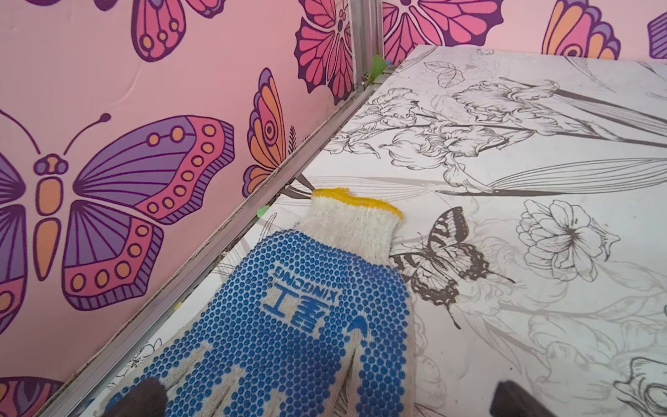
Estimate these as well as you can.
<question>Estimate how far from the lens the blue-dotted work glove @ (x=283, y=330) is. Use centimeters.</question>
<answer>roughly 19.4 centimeters</answer>
<question>Estimate how far the spot at pixel (x=544, y=90) lies from the spot at pixel (x=628, y=356) in the physical scene. Use centimeters.</question>
<answer>roughly 25.6 centimeters</answer>
<question>At what distance from the camera does the spot at pixel (x=358, y=116) appear in centimeters?</question>
<answer>roughly 35.7 centimeters</answer>
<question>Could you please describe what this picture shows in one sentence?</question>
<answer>A white work glove with blue dots and a yellow-edged cuff lies on a white surface printed with flowers and a butterfly, beside pink walls decorated with colourful butterflies.</answer>
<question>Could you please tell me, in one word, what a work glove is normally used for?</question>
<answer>Protection</answer>
<question>How far would I have to move to get from the blue-dotted work glove @ (x=283, y=330) to the spot at pixel (x=594, y=397) in a straight line in centimeters?</question>
<answer>roughly 15.7 centimeters</answer>
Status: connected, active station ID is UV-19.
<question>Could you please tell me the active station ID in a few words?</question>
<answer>UV-19</answer>
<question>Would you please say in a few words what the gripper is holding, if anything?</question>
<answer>Nothing appears to be held</answer>
